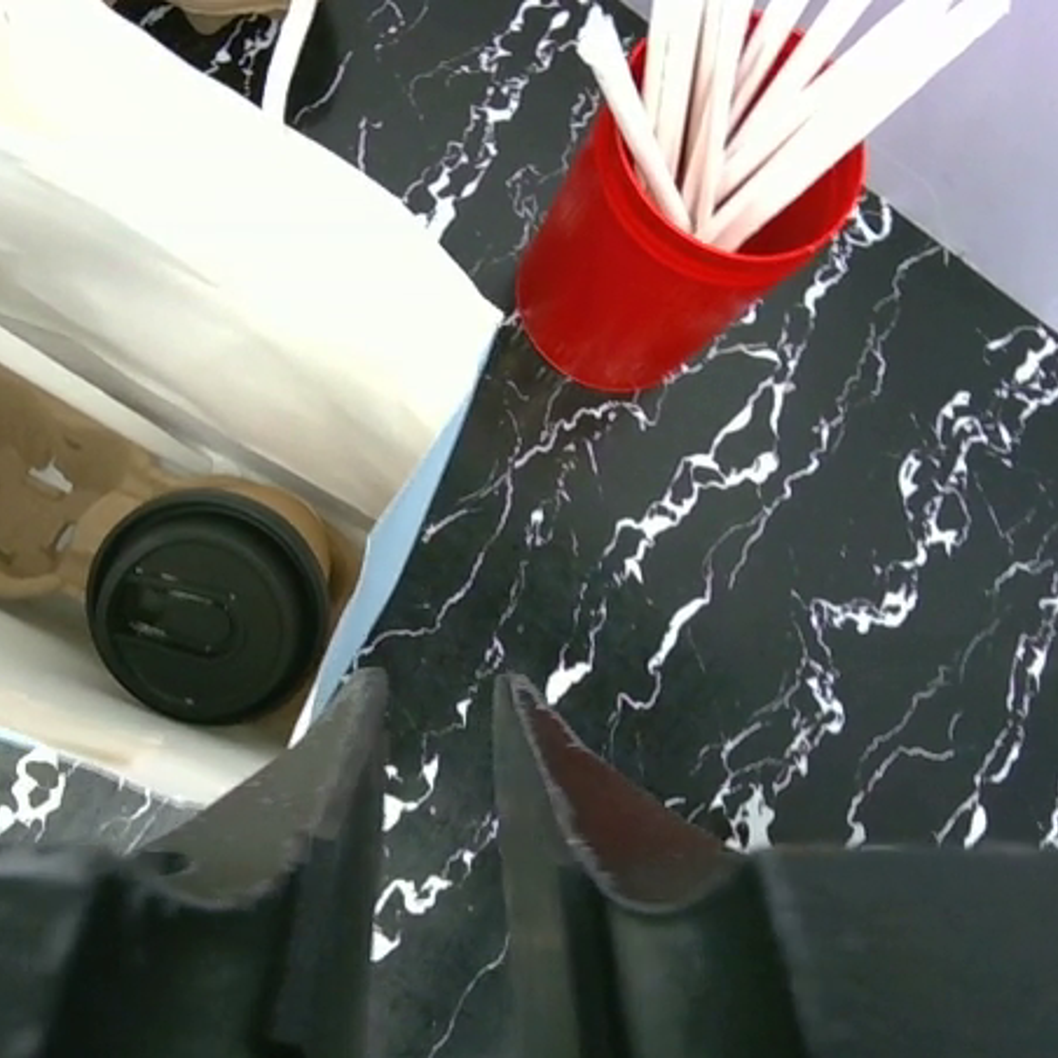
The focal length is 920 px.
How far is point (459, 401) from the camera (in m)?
0.197
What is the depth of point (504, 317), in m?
0.487
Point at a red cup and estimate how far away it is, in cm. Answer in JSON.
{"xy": [623, 293], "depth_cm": 39.4}
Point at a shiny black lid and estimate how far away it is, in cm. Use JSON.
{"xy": [209, 602], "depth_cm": 32.1}
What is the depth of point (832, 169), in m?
0.361
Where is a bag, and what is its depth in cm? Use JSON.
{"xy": [125, 235], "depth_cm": 28.2}
